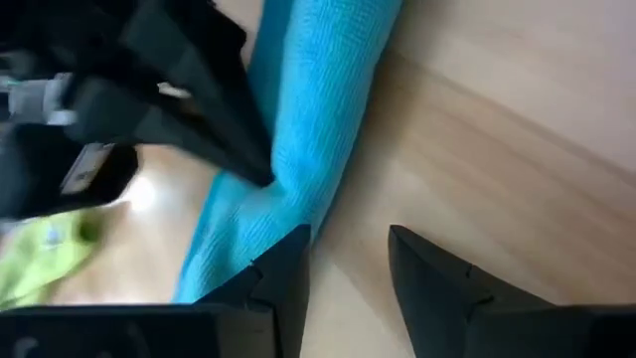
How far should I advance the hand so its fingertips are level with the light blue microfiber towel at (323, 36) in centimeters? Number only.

1.7

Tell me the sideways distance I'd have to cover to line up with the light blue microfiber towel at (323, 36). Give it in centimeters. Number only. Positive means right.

-0.9

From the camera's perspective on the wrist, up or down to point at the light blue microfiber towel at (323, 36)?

up

